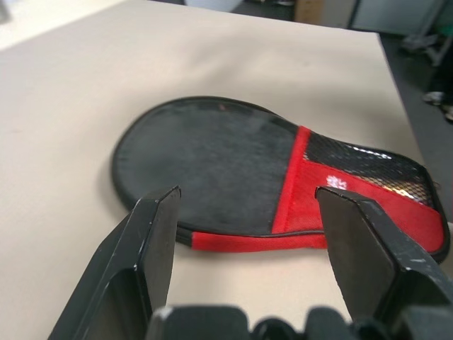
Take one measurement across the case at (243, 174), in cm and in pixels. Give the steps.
Actual size ≈ 26.8 cm
Edge pixels: (111, 168), (432, 184)
Size in pixels = √((432 − 111)² + (184 − 168)²) = 321 px
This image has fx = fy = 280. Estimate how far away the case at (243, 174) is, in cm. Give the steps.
Distance = focal length × actual size ÷ size in pixels = 280 × 26.8 ÷ 321 = 23.4 cm
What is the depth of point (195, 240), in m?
0.19
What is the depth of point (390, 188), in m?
0.22
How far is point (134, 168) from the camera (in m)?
0.23
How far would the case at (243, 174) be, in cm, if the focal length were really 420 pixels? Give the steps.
Distance = focal length × actual size ÷ size in pixels = 420 × 26.8 ÷ 321 = 35.1 cm
